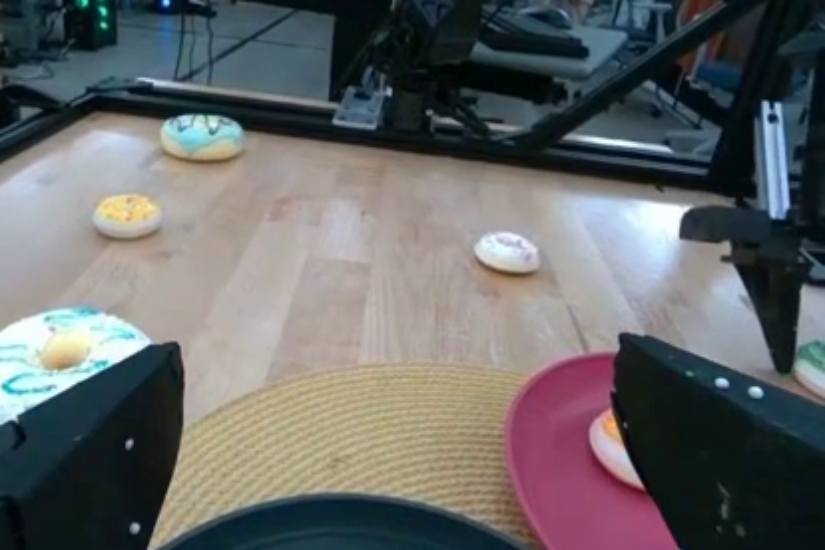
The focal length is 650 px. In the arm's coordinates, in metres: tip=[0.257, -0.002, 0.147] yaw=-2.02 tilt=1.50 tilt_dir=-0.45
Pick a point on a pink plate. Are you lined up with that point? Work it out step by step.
Pink plate: at (596, 523)
Going straight down, the gripper lands: below the picture
Error right in the picture: about 0.122 m
Error up in the picture: about 0.114 m
Picture right, in the arm's axes = (cos(yaw), sin(yaw)) = (cos(-2.02), sin(-2.02)) = (-0.434, -0.901)
Picture up, in the arm's axes = (-sin(yaw), cos(yaw)) = (0.901, -0.434)
Move = error right * picture right + error up * picture up = 0.122 * (-0.434, -0.901) + 0.114 * (0.901, -0.434) = (0.050, -0.159) m
New position = tip + move = (0.257, -0.002) + (0.050, -0.159) = (0.307, -0.161) m
Length of the move = sqrt(0.050^2 + (-0.159)^2) = 0.167 m
Lined up (within 0.02 m)? 0.167 >= 0.02, so no
